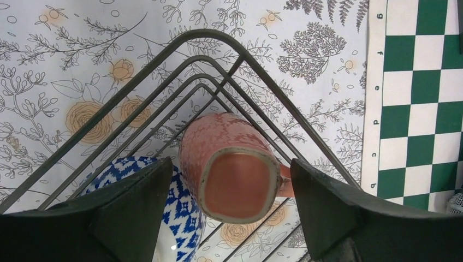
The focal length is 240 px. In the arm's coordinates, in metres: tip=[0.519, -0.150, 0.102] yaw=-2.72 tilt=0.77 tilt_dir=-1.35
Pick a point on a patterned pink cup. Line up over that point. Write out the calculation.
Patterned pink cup: pixel (232, 174)
Where the gripper would land: (229, 162)
Gap right in the picture ≈ -0.003 m
Gap up in the picture ≈ 0.001 m
Picture right, in the arm's axes = (cos(yaw), sin(yaw)) = (cos(-2.72), sin(-2.72)) = (-0.912, -0.409)
Picture up, in the arm's axes = (-sin(yaw), cos(yaw)) = (0.409, -0.912)
Move = gap right * picture right + gap up * picture up = -0.003 * (-0.912, -0.409) + 0.001 * (0.409, -0.912) = (0.003, 0.000) m
Target = tip + move = (0.519, -0.150) + (0.003, 0.000) = (0.522, -0.150) m
Distance to move = sqrt(0.003^2 + 0.000^2) = 0.003 m
Lined up before the move (within 0.02 m)? 0.003 < 0.02, so yes
